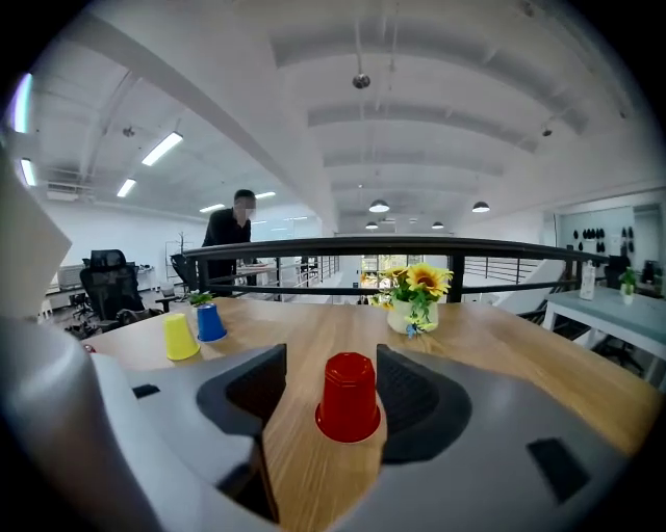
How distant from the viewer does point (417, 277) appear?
0.330m

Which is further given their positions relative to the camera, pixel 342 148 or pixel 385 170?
pixel 385 170

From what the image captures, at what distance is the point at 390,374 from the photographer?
74 millimetres

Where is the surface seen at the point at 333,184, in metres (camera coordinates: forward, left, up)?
(4.872, -0.058, 2.885)

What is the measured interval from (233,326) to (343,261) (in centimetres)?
727.2

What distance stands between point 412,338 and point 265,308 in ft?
1.607

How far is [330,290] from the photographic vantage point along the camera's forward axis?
2.335ft

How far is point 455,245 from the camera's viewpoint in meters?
0.579

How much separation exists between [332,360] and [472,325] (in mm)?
420

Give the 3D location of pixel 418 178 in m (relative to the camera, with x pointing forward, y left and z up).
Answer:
(4.153, -2.735, 2.905)

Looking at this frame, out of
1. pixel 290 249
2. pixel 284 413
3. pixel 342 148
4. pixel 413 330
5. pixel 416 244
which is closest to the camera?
pixel 284 413

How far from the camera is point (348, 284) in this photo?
755.8 cm

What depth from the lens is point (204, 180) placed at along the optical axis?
3.664 meters

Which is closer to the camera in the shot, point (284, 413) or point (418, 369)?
point (418, 369)

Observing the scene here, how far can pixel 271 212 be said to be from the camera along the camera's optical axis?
5521 mm

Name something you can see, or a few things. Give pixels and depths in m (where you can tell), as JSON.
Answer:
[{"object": "sunflower vase", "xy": [413, 311], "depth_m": 0.292}, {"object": "lone red cup", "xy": [349, 397], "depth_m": 0.115}, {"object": "yellow cup", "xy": [178, 338]}]

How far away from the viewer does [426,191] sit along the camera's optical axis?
190.22 inches

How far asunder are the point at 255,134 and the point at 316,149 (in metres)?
2.572
